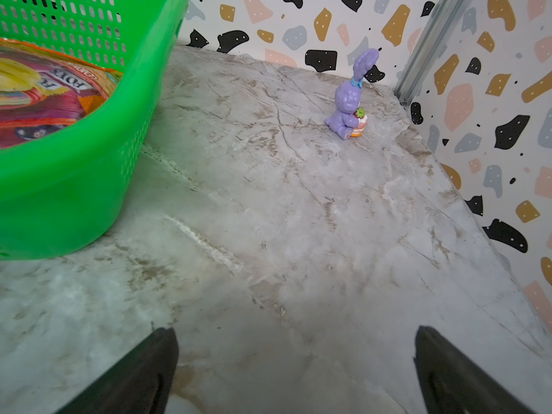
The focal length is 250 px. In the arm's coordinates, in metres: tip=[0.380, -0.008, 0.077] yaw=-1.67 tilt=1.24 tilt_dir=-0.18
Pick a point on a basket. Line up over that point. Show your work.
Basket: at (5, 185)
Spot straight below the gripper: (273, 377)
Offset right in the picture ≈ -0.098 m
Offset up in the picture ≈ 0.024 m
Picture right, in the arm's axes = (cos(yaw), sin(yaw)) = (cos(-1.67), sin(-1.67)) = (-0.099, -0.995)
Picture up, in the arm's axes = (-sin(yaw), cos(yaw)) = (0.995, -0.099)
Move = offset right × picture right + offset up × picture up = -0.098 × (-0.099, -0.995) + 0.024 × (0.995, -0.099) = (0.034, 0.095) m
Target = tip + move = (0.380, -0.008) + (0.034, 0.095) = (0.414, 0.087) m
Distance to move = √(0.034² + 0.095²) = 0.101 m
Already lined up (within 0.02 m)? 0.101 ≥ 0.02, so no
